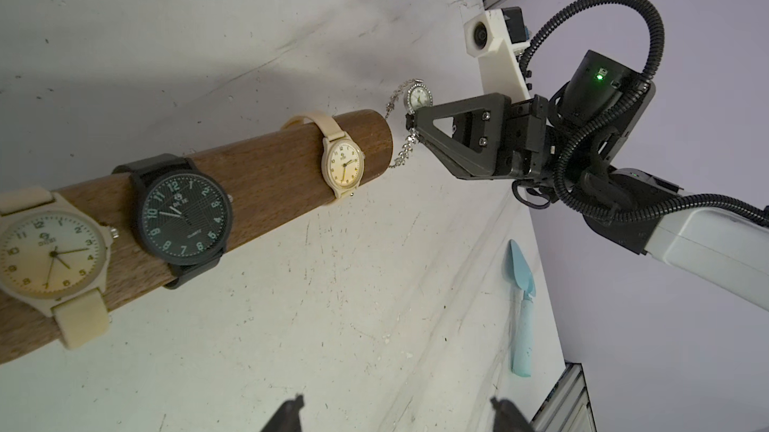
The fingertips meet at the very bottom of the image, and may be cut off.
is the gripper right of the brown wooden stand at column 274, row 194
True or false?
true
remaining gripper advance to the cream watch at column 47, row 250?
4.4 cm
Checking alignment with the cream watch at column 47, row 250: does the arm go left or right?
left
How far must I push the gripper forward so the fingertips line up with the brown wooden stand at column 274, row 194?
12.6 cm
